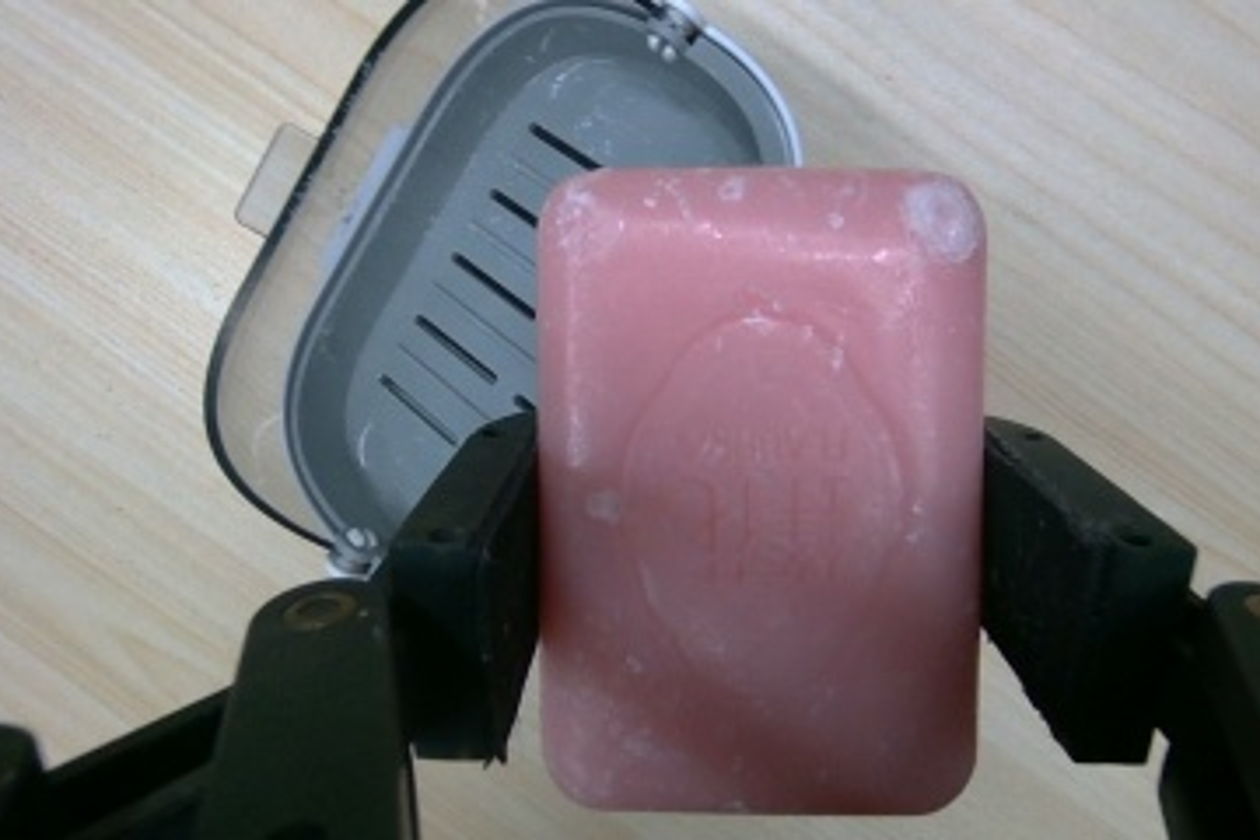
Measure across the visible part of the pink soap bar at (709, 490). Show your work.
Physical span ≈ 4.7 cm
Edge pixels: (544, 490), (978, 490)
Span in pixels = 978 - 544 = 434 px
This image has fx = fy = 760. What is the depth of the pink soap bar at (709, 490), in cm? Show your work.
Depth = focal length × physical span / span in pixels = 760 × 4.7 / 434 = 8.2 cm
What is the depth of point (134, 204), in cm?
20.5
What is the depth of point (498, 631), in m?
0.07
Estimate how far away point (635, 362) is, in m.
0.08
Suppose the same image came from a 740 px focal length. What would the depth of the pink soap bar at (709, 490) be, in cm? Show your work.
Depth = focal length × physical span / span in pixels = 740 × 4.7 / 434 = 8.0 cm
